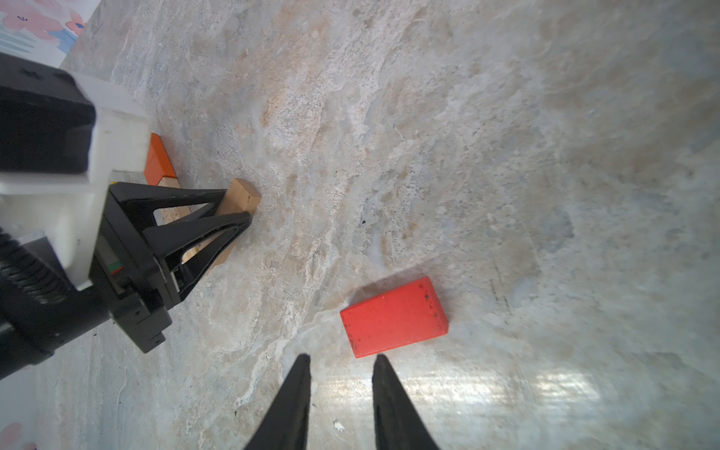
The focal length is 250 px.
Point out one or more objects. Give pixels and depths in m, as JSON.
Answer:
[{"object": "red block", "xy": [393, 317], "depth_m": 0.152}]

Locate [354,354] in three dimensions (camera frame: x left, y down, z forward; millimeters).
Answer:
(-7, 79, 164)

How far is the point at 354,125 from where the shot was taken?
0.179 metres

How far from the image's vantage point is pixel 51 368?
45.6cm

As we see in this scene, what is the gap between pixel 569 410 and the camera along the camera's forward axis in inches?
4.98

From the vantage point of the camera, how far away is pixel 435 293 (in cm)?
14.7

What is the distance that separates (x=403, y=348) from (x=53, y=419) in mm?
681

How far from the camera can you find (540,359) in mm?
132

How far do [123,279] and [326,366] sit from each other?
139 mm

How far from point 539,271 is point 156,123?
381 millimetres

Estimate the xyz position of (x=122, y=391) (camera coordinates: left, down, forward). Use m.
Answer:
(0.293, 0.207, 0.334)

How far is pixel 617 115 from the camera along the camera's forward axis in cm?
11.8

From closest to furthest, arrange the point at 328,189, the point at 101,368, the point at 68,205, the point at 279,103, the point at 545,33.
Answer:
1. the point at 68,205
2. the point at 545,33
3. the point at 328,189
4. the point at 279,103
5. the point at 101,368

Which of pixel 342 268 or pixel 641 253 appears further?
pixel 342 268

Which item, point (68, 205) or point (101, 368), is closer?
point (68, 205)

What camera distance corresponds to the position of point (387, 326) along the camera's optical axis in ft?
0.504

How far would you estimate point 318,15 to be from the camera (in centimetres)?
19.2

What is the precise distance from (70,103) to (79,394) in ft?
1.738
